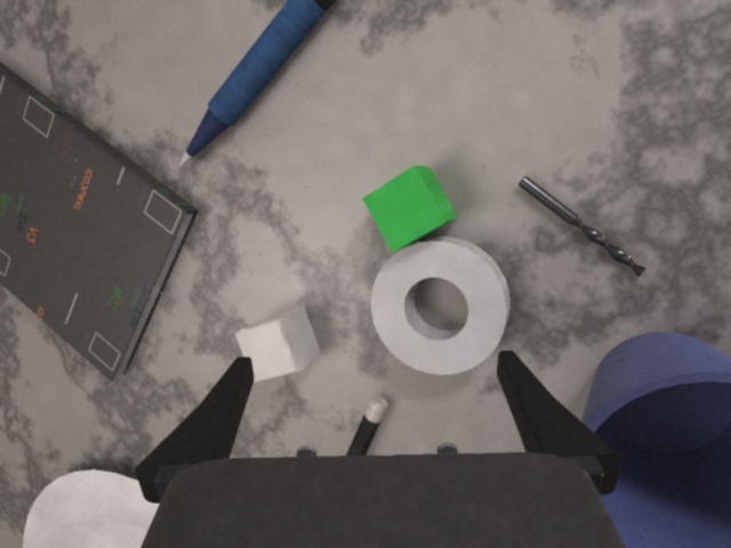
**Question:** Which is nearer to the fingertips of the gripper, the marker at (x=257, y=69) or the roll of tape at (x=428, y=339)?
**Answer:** The roll of tape.

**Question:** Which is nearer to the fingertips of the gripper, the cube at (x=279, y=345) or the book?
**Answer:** The cube.

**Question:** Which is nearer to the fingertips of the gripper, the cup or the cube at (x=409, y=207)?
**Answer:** The cube.

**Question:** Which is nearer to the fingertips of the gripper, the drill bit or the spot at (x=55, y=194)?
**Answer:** The drill bit.

